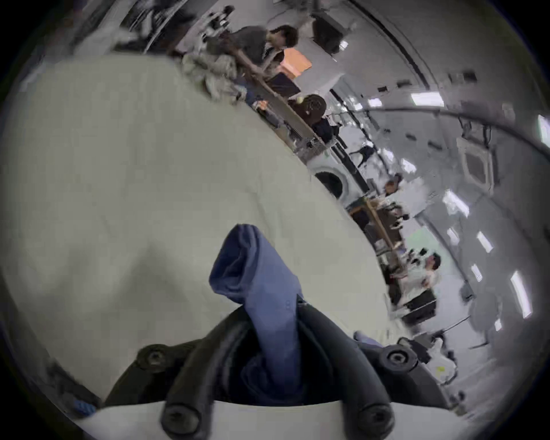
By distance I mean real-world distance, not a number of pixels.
Q: distance between the spot at pixel (x=277, y=150) and the spot at pixel (x=391, y=183)?

Approximately 2314 millimeters

Estimate how far from the lens the spot at pixel (x=235, y=130) is.

Approximately 465 millimeters

ok so the spot at pixel (x=277, y=150) and the spot at pixel (x=391, y=183), which one is further away from the camera in this shot

The spot at pixel (x=391, y=183)

